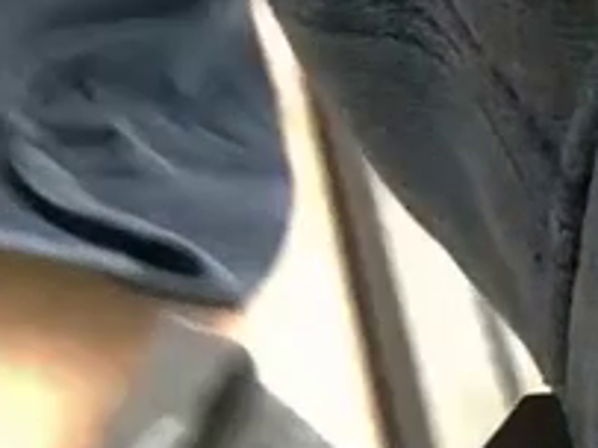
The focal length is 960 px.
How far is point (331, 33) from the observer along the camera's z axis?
0.117 metres

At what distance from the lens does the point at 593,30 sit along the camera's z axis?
0.083m

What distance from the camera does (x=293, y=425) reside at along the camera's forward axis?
0.401m

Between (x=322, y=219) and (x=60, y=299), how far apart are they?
167mm

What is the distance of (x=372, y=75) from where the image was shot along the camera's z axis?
4.52 inches

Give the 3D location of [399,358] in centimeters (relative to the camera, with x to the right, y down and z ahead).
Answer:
(5.2, 6.8, 47.7)

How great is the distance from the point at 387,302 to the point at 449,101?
0.395m

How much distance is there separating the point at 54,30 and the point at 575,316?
1.276 feet

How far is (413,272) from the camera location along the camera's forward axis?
1.699ft

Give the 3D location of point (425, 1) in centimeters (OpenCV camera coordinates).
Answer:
(1.4, -2.4, 10.3)

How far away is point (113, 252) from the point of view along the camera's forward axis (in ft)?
1.247

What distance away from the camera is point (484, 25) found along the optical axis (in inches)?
3.68

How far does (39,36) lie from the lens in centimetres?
43.8

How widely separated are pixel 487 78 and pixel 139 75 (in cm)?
38.0

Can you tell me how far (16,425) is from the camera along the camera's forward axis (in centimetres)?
36.4

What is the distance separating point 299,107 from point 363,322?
0.483 ft

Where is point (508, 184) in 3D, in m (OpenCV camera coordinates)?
(0.022, -0.004, 0.097)
